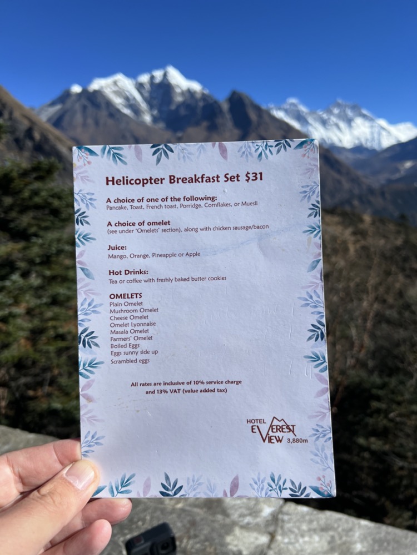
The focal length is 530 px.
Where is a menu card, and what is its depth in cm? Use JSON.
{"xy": [204, 319], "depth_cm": 30.5}
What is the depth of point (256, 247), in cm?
30.5
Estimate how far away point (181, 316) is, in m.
0.306
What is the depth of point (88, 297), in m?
0.311
